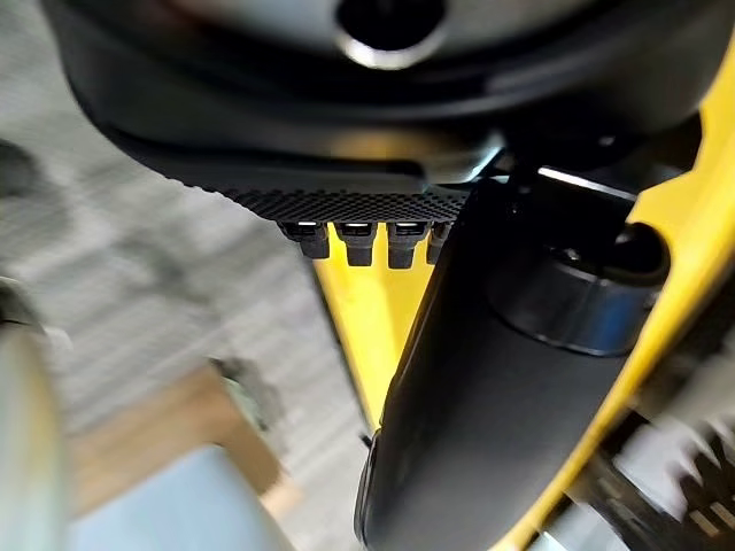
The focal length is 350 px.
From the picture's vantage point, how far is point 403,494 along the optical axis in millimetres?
75

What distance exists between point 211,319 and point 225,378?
0.518ft

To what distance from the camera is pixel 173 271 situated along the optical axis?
598 millimetres

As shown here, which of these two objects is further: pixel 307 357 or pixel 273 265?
pixel 307 357

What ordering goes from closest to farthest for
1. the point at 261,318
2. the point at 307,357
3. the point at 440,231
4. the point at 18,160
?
the point at 440,231 < the point at 18,160 < the point at 261,318 < the point at 307,357

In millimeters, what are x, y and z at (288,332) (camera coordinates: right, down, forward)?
(-230, 107, 821)

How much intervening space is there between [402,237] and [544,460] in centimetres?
10.2

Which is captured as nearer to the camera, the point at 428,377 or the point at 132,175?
the point at 428,377

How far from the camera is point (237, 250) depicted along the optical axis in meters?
0.650

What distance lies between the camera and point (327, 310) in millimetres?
870

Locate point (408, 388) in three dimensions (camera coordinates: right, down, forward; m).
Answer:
(0.004, 0.020, 0.069)

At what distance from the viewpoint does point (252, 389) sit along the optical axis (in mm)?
833

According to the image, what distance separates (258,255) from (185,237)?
134 millimetres

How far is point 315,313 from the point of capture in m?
0.847

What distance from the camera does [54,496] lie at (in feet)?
0.636

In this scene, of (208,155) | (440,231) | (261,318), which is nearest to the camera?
(208,155)

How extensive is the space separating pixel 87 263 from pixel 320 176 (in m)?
0.631

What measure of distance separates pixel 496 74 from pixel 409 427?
0.199 feet

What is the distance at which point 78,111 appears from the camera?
1.410 ft

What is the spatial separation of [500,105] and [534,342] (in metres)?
0.033

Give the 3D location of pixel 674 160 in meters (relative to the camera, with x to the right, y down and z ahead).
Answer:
(0.039, -0.017, 0.047)

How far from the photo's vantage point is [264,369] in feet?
2.713

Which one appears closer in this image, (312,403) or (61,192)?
(61,192)
